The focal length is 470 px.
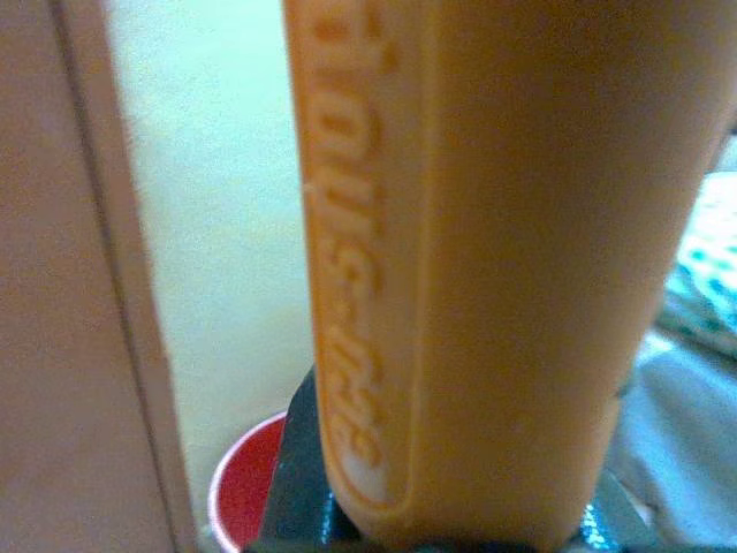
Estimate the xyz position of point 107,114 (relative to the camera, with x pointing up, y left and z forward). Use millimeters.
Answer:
(161, 265, 450)

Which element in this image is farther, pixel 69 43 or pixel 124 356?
pixel 124 356

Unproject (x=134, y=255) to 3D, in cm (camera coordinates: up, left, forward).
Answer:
(2.6, 27.4, 52.0)

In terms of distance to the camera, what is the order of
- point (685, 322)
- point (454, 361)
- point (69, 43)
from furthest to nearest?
point (685, 322), point (69, 43), point (454, 361)

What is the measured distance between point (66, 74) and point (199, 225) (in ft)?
0.630

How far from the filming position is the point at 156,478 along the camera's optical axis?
68.7 centimetres

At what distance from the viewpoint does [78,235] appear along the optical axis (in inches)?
19.09

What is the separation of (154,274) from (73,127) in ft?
0.581

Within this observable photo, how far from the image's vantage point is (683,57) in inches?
1.50

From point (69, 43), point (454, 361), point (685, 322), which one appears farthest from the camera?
point (685, 322)

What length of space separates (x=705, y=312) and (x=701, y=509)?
0.696ft

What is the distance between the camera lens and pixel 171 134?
485 mm

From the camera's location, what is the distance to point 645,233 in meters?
0.046

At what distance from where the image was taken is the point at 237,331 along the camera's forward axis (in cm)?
63.4

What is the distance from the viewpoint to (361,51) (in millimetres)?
42

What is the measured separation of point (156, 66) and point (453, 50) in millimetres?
509

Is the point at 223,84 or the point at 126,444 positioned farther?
the point at 126,444

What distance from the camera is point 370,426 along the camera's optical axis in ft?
0.193

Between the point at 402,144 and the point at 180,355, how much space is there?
632 millimetres

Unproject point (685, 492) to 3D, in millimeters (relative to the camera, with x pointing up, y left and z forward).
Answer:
(-238, -342, 510)

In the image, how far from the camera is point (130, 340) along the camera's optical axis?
563 millimetres

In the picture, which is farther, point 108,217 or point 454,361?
point 108,217

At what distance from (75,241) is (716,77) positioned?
566mm
